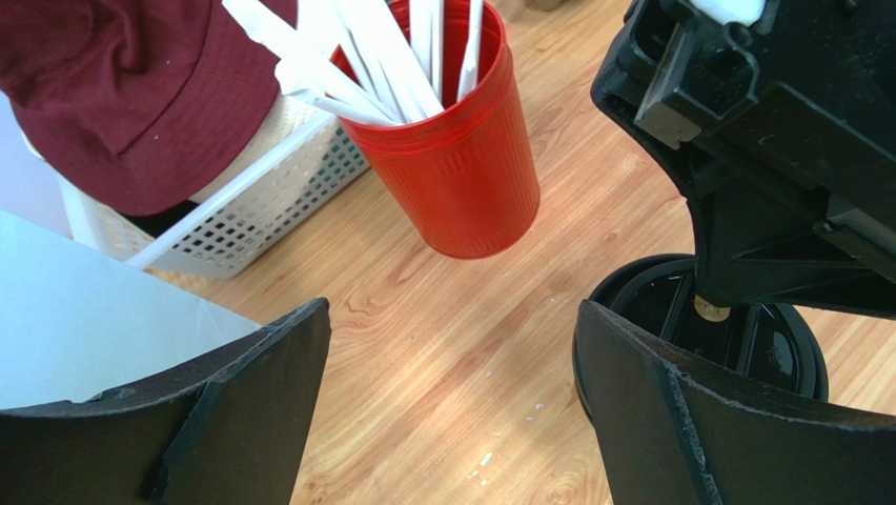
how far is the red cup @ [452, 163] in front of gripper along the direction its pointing That'd be 12.0 cm.
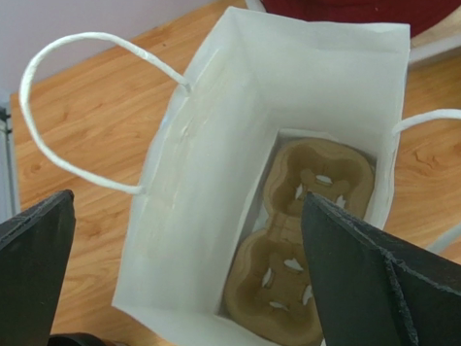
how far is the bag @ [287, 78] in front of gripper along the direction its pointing That'd be 19.2 cm.
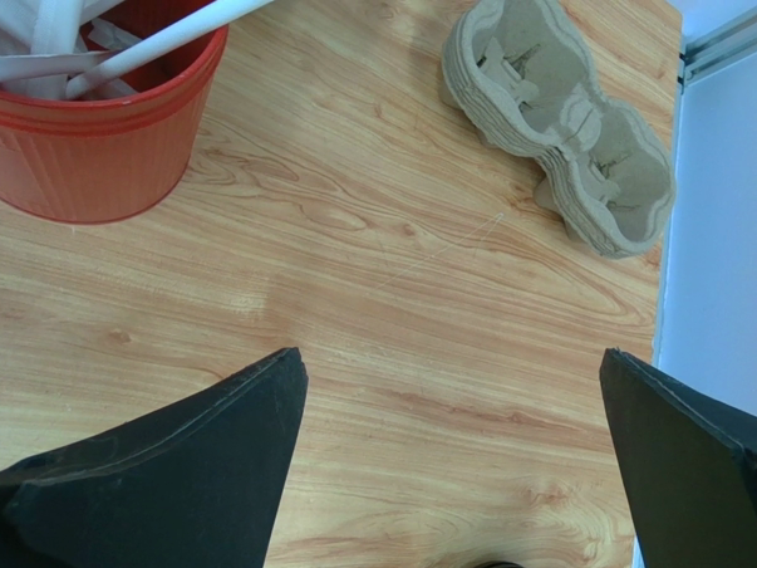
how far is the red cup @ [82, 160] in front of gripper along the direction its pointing That'd be 7.3 cm.
